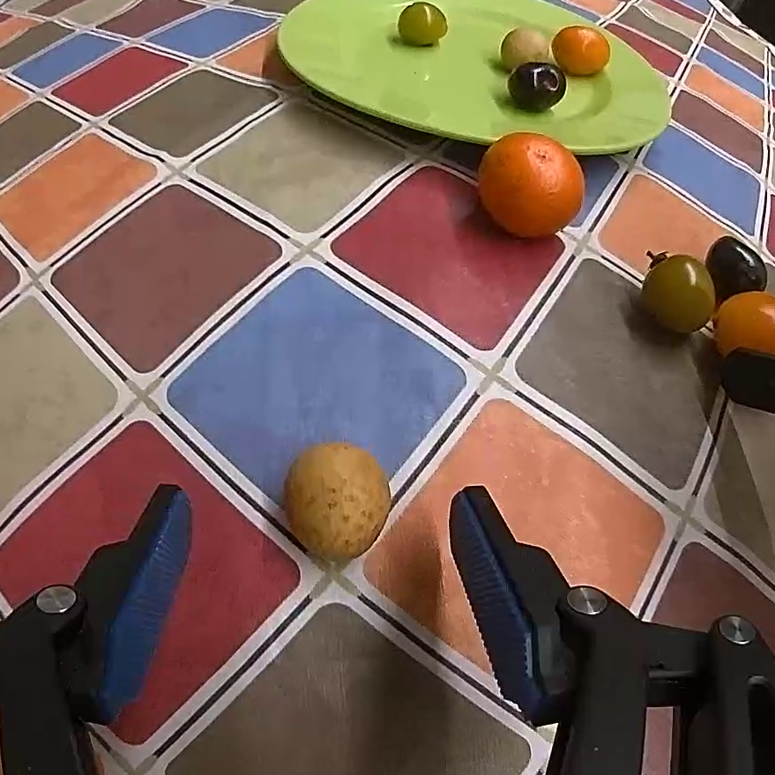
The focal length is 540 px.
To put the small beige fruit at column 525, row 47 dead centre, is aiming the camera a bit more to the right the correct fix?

yes

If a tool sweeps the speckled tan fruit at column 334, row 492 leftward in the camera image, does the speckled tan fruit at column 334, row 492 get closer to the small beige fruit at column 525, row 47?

no

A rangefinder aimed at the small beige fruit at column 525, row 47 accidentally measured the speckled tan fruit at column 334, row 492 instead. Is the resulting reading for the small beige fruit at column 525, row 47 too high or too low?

too low

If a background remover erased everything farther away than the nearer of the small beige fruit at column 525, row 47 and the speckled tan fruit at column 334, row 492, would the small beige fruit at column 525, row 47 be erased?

yes

